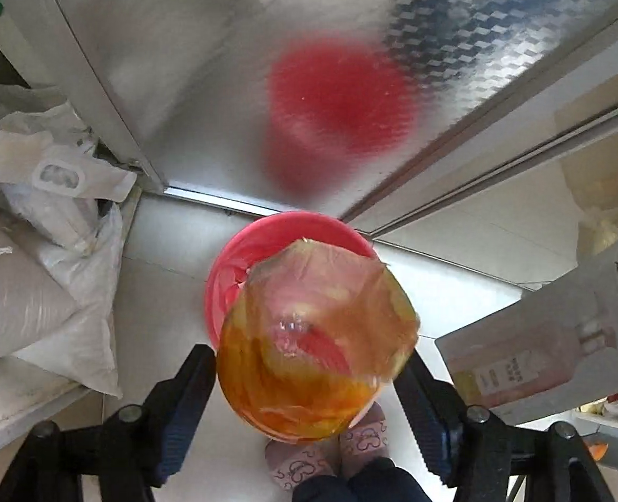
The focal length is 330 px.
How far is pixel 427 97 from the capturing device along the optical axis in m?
0.191

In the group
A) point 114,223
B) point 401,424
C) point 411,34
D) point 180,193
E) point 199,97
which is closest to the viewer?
point 411,34

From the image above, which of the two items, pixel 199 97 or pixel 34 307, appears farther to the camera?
pixel 34 307

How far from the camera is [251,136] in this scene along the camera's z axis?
29.5 centimetres

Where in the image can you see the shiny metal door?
(244,69)

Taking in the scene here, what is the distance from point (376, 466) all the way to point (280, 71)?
2.025ft

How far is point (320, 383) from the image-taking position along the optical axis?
0.074 meters

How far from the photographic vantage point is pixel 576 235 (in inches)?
12.26

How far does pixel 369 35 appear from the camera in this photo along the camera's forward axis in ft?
0.489

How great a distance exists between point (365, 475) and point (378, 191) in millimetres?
490

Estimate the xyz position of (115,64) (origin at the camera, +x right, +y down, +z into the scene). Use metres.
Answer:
(-0.149, -0.148, 0.187)

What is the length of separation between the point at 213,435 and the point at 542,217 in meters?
0.626

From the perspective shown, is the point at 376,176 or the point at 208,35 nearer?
the point at 208,35

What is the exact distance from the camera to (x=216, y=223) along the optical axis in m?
0.551

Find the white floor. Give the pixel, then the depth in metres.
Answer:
[170, 311], 0.514 metres

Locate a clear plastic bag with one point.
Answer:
[318,337]

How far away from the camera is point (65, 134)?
0.263 meters

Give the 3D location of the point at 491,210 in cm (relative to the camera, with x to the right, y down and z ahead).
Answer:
(21.0, -4.8, 32.9)

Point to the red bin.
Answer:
[239,258]

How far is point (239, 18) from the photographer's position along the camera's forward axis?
0.148 metres

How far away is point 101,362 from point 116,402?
0.132 m
